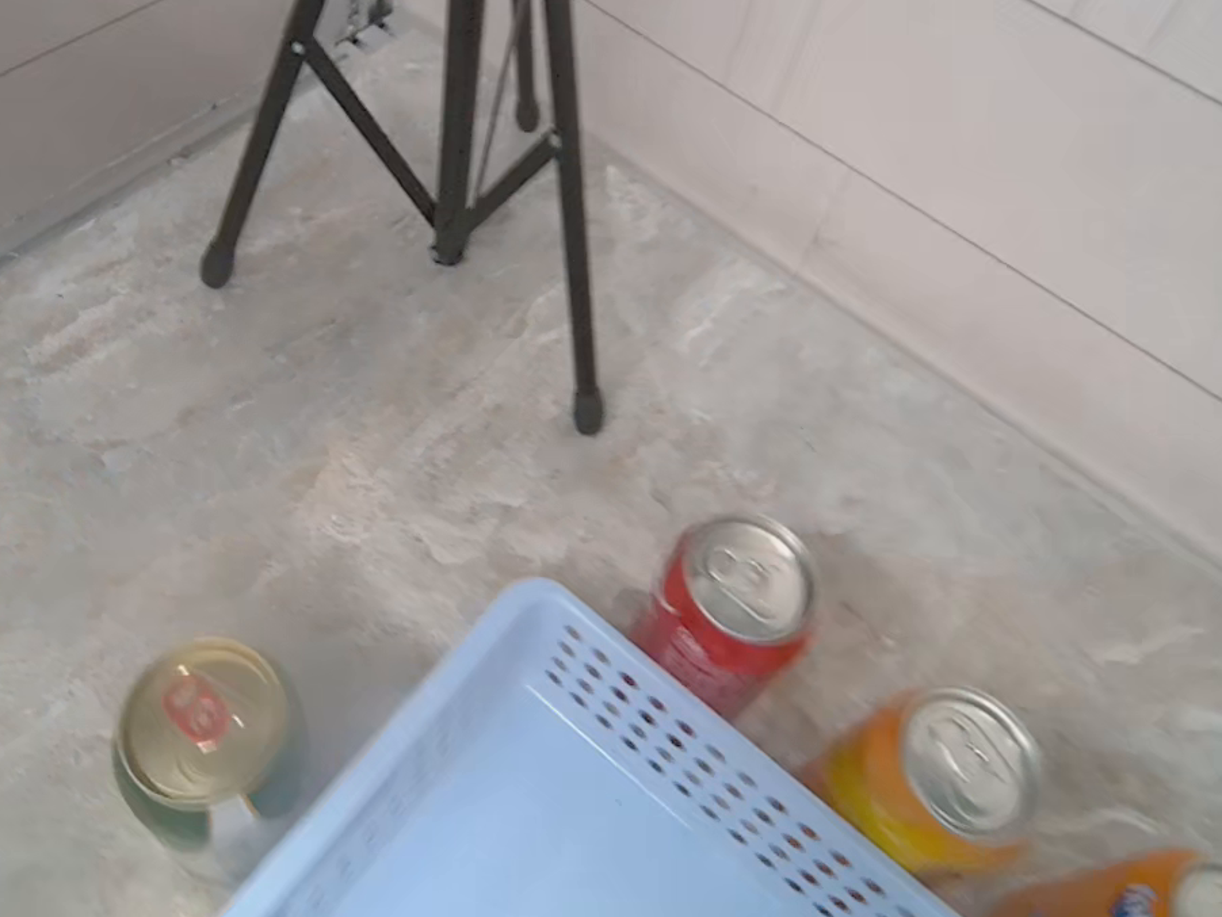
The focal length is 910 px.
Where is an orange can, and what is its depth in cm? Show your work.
Position in the image: (928, 772)
Edge pixels: (881, 847), (1010, 712)
Size in pixels = sqrt((1010 - 881)**2 + (847 - 712)**2) = 187 px
Real size ~ 6.7 cm
Depth = focal length * real size / size in pixels = 910 * 6.7 / 187 = 32.6 cm
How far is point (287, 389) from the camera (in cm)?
52.7
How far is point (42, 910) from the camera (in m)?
0.380
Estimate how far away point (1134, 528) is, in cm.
54.0
